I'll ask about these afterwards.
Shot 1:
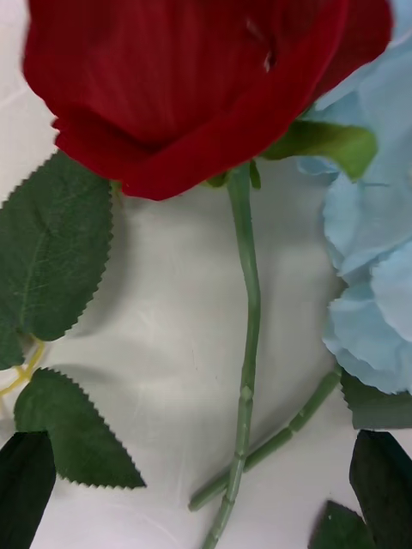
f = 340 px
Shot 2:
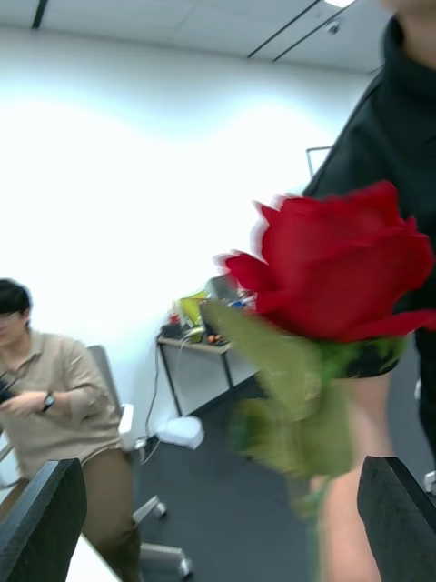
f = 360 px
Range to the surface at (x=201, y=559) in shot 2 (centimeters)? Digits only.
151.6
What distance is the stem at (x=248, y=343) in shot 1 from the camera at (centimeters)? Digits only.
13.7
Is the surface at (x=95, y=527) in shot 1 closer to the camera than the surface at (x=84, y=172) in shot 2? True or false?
True.
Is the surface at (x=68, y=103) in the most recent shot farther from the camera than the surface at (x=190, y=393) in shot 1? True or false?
True.
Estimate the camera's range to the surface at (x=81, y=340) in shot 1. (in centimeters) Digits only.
13.5
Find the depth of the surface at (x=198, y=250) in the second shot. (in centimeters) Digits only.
269.4
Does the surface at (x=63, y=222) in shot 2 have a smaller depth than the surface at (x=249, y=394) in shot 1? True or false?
False.
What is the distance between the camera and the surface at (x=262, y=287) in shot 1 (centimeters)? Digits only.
13.1
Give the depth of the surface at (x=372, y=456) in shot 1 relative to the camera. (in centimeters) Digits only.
9.2
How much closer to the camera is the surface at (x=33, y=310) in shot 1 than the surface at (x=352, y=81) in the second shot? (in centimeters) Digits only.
372.0
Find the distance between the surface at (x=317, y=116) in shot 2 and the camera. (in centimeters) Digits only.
350.3
